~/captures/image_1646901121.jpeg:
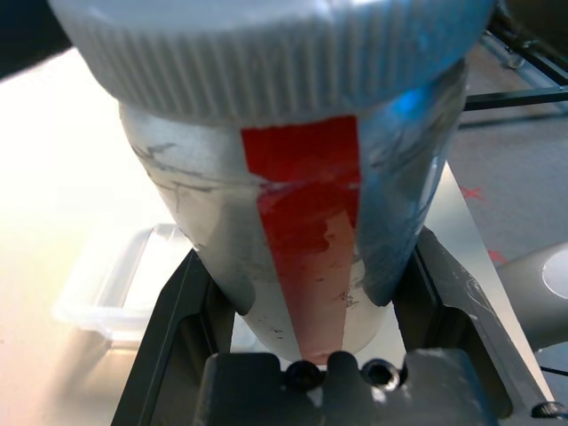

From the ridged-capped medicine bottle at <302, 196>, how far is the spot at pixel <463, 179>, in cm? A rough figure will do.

114

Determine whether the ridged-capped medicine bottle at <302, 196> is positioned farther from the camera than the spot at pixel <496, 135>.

no

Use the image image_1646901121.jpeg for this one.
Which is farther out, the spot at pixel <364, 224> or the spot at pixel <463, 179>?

spot at pixel <463, 179>

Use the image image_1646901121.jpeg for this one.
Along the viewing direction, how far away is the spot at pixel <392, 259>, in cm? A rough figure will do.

8

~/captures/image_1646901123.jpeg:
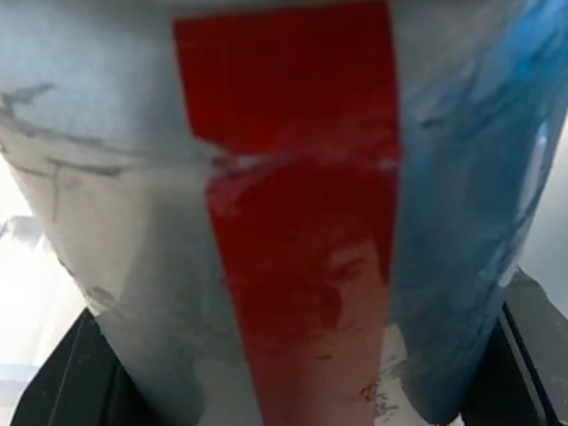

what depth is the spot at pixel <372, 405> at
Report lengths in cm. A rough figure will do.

8

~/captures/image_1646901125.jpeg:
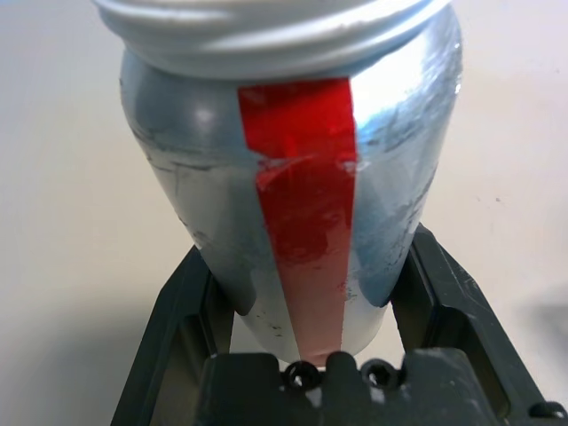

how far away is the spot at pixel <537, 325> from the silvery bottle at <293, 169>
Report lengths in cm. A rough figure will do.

17

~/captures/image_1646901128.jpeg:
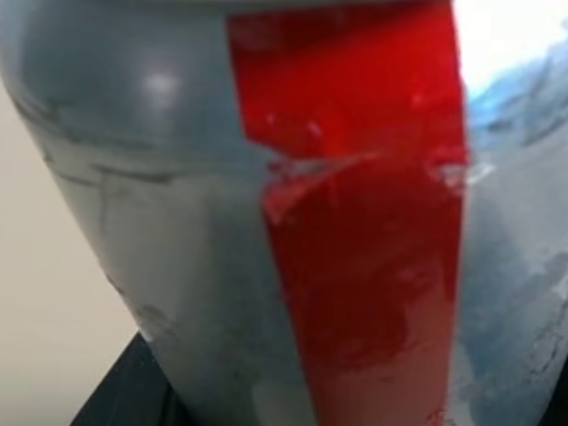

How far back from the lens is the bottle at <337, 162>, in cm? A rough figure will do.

5

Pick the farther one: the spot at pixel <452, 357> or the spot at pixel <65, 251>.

spot at pixel <65, 251>

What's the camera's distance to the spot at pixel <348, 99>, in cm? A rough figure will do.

5

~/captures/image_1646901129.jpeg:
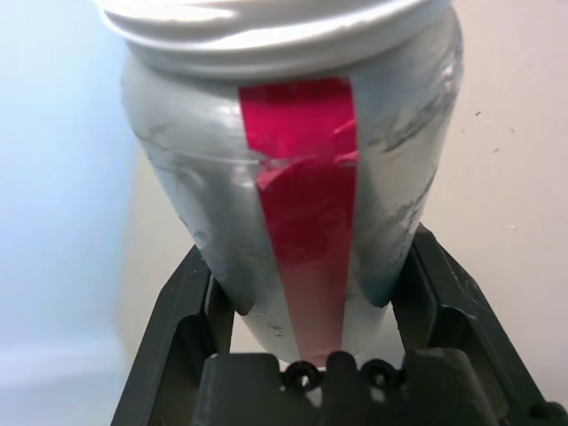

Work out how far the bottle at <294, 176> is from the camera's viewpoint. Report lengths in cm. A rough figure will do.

5

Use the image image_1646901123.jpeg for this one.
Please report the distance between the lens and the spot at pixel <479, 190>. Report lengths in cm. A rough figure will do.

6

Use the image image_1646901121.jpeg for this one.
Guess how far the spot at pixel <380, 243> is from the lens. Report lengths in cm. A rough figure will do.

7

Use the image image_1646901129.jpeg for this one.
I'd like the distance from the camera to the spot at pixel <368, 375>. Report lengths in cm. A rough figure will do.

6

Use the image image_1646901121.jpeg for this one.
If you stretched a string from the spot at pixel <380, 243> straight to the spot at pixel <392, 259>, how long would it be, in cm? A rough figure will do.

1

